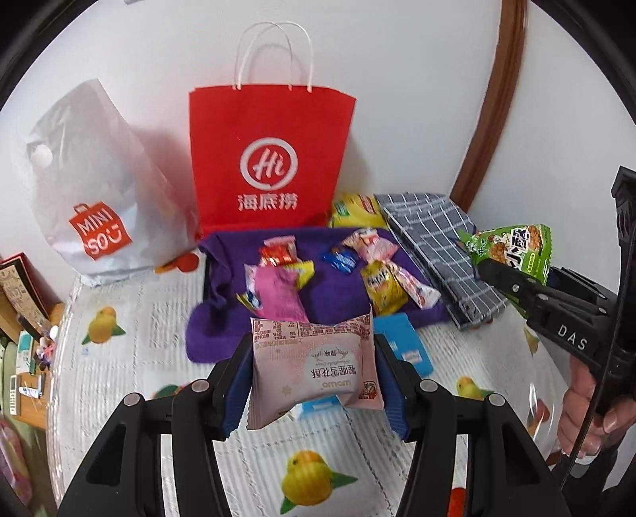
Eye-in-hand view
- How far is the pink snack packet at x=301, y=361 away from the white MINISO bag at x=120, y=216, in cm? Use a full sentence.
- The real-world distance between the pink snack packet at x=301, y=361 and the white MINISO bag at x=120, y=216 is approximately 32.6 centimetres.
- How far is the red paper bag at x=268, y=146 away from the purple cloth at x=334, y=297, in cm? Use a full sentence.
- The real-world distance between the red paper bag at x=268, y=146 and the purple cloth at x=334, y=297 is approximately 24.3 centimetres.
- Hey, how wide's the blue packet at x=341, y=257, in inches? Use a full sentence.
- In reality, the blue packet at x=341, y=257 is 2.1 inches wide.
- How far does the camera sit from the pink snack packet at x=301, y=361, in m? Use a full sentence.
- Along the camera's viewing axis, the pink snack packet at x=301, y=361 is 0.096 metres out.
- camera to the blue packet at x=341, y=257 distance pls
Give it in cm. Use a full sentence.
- Along the camera's viewing axis, the blue packet at x=341, y=257 is 40.8 centimetres out.
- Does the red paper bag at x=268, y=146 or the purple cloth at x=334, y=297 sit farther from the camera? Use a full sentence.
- Of the red paper bag at x=268, y=146 and the purple cloth at x=334, y=297, the one farther from the camera is the purple cloth.
